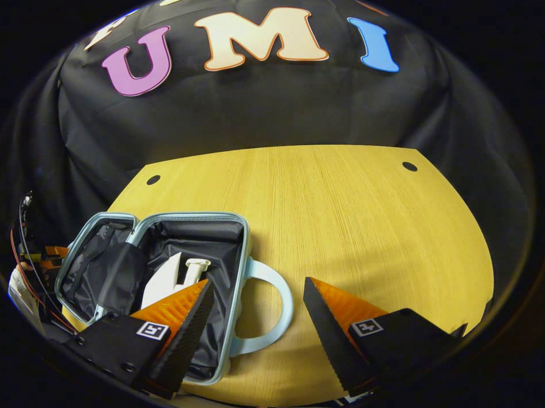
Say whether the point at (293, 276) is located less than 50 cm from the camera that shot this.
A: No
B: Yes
B
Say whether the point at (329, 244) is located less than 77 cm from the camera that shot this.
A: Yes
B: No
A
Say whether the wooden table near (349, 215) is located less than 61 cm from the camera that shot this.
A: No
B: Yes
B
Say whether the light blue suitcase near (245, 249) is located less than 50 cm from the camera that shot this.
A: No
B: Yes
B
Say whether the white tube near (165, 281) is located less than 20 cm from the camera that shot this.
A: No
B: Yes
A
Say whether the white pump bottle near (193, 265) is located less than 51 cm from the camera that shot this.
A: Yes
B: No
A
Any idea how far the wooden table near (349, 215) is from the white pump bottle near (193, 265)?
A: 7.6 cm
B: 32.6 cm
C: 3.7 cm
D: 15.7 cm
B
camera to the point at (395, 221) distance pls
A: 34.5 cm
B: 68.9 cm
A
